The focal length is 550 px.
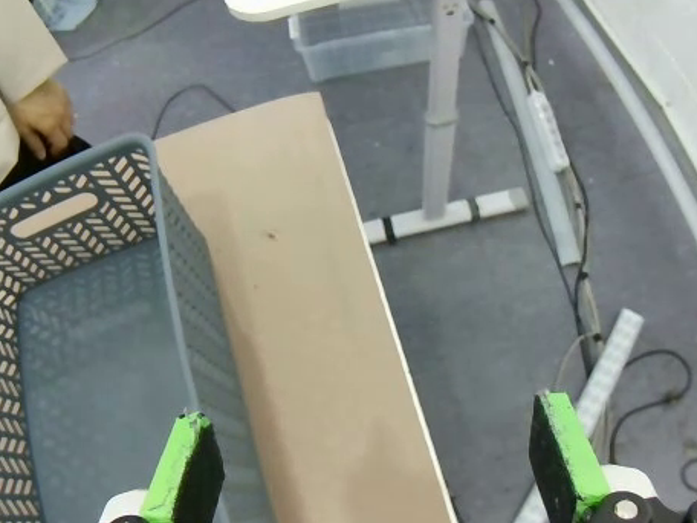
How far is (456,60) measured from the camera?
2.857 ft

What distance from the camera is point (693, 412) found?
45.26 inches

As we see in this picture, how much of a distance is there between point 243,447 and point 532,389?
1030 mm

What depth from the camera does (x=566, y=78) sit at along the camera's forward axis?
157.2cm

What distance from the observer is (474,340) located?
130.3cm

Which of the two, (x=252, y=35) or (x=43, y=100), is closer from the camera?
(x=43, y=100)

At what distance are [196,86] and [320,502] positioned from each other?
1605mm

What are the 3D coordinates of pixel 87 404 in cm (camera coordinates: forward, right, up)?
(41.8, -21.8, -11.5)

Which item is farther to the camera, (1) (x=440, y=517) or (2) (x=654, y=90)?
(2) (x=654, y=90)

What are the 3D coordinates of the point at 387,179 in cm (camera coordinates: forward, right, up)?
(149.5, 10.4, 22.1)

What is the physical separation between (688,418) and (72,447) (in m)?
1.313

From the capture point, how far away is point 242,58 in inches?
68.53

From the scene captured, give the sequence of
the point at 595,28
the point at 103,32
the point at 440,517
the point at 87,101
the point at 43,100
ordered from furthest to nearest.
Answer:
the point at 103,32, the point at 87,101, the point at 595,28, the point at 43,100, the point at 440,517

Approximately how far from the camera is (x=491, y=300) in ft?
4.384

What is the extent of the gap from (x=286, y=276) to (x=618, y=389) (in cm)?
106.9

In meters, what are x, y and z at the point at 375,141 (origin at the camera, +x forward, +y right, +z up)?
(1.548, 0.073, 0.339)

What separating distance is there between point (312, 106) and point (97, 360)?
296mm

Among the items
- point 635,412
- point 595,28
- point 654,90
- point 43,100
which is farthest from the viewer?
point 595,28

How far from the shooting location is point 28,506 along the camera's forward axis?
0.371 metres

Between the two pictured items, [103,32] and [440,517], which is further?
[103,32]

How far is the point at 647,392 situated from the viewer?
1.188 metres

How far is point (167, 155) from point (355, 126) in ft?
3.687

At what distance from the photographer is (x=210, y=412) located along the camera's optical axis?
303mm
